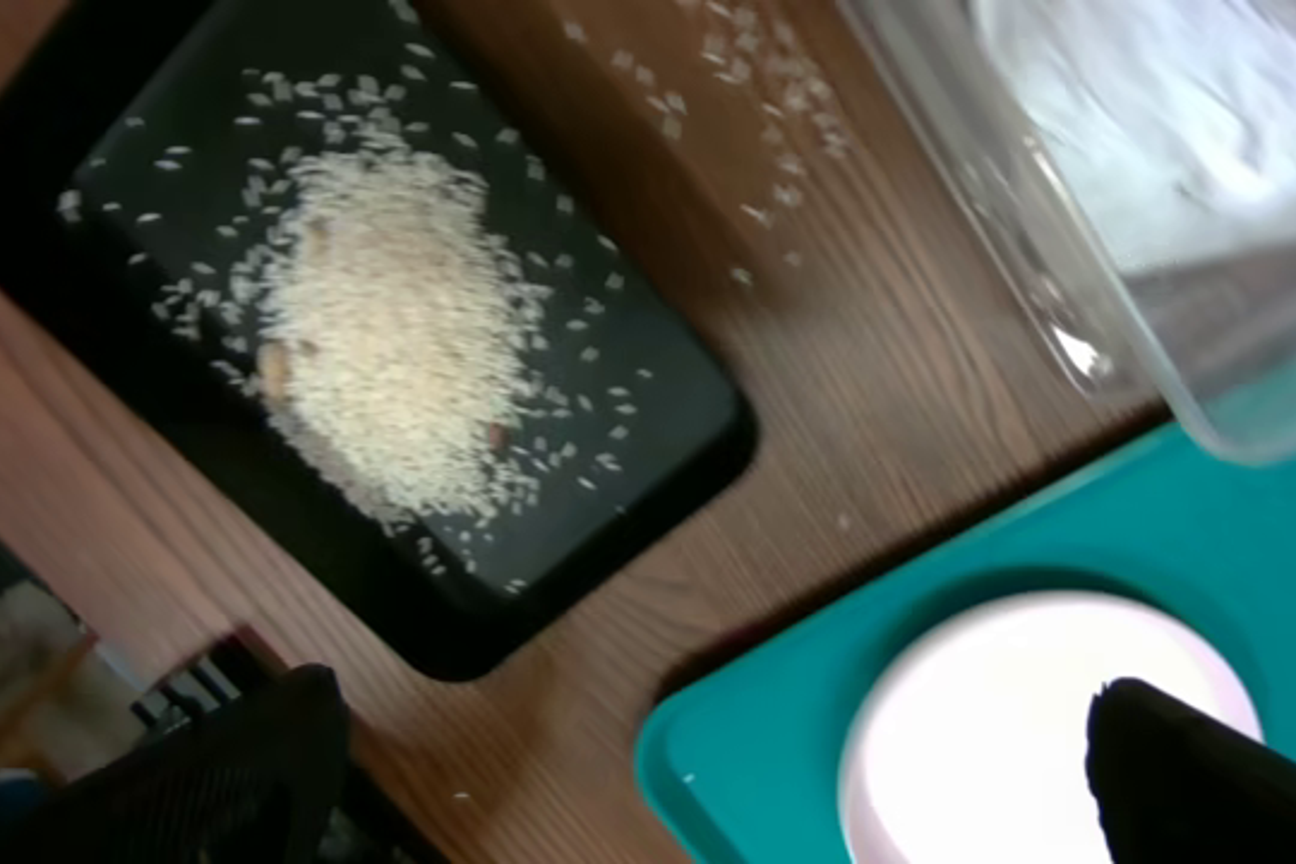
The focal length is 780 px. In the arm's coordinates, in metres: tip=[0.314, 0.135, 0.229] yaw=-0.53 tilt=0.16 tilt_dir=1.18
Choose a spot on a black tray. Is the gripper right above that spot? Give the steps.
Black tray: at (140, 58)
Where the gripper would land: (734, 348)
Error right in the picture ≈ -0.225 m
Error up in the picture ≈ 0.107 m
Picture right, in the arm's axes = (cos(yaw), sin(yaw)) = (cos(-0.53), sin(-0.53)) = (0.863, -0.506)
Picture up, in the arm's axes = (-sin(yaw), cos(yaw)) = (0.506, 0.863)
Move = error right × picture right + error up × picture up = -0.225 × (0.863, -0.506) + 0.107 × (0.506, 0.863) = (-0.140, 0.206) m
New position = tip + move = (0.314, 0.135) + (-0.140, 0.206) = (0.174, 0.341) m
Length of the move = √((-0.140)² + 0.206²) = 0.249 m
Lined up (within 0.02 m)? 0.249 ≥ 0.02, so no
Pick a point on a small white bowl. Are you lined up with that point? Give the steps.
Small white bowl: at (963, 783)
Where the gripper would land: (734, 348)
Error right in the picture ≈ 0.114 m
Error up in the picture ≈ -0.208 m
Picture right, in the arm's axes = (cos(yaw), sin(yaw)) = (cos(-0.53), sin(-0.53)) = (0.863, -0.506)
Picture up, in the arm's axes = (-sin(yaw), cos(yaw)) = (0.506, 0.863)
Move = error right × picture right + error up × picture up = 0.114 × (0.863, -0.506) + (-0.208) × (0.506, 0.863) = (-0.007, -0.237) m
New position = tip + move = (0.314, 0.135) + (-0.007, -0.237) = (0.307, -0.102) m
Length of the move = √((-0.007)² + (-0.237)²) = 0.237 m
Lined up (within 0.02 m)? 0.237 ≥ 0.02, so no
